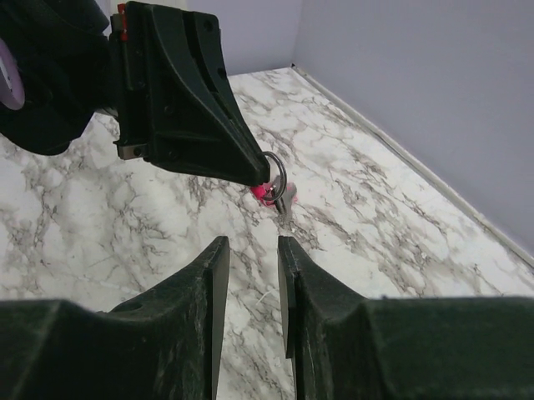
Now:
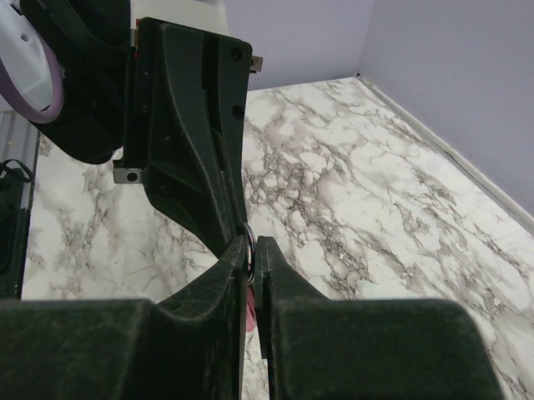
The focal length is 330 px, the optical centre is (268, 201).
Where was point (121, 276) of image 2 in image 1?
[81, 269]
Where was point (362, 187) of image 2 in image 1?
[306, 167]
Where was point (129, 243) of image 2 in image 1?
[85, 237]
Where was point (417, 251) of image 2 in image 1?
[358, 220]
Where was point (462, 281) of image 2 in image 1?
[396, 241]
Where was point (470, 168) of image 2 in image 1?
[396, 146]
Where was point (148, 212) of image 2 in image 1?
[102, 205]
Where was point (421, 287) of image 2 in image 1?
[364, 249]
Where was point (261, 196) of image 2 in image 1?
[213, 182]
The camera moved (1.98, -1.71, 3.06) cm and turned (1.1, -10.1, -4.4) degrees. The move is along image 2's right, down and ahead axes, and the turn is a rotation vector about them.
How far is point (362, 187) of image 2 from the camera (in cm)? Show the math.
Match in image 1: (306, 167)
Lens distortion: small
With the camera's turn undone = (306, 167) rotated by (-1.1, 10.1, 4.4) degrees = (369, 178)
Shift in y = 178 - 187 = -9 px, too small to triangulate
Depth ≈ 55.2 cm
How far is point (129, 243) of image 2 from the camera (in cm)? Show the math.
Match in image 1: (85, 237)
Lens distortion: small
With the camera's turn undone = (85, 237) rotated by (-1.1, 10.1, 4.4) degrees = (152, 229)
Shift in x = 152 - 129 = 23 px
Pixels from centre = 152 - 268 = -116 px
Depth = (focal length * move right - pixels from centre * move ahead) / shift = (330 * 1.98 - (-116) * 3.06) / 23 = (653.4 - (-354.96)) / 23 = 1008.36 / 23 = 43.8 cm
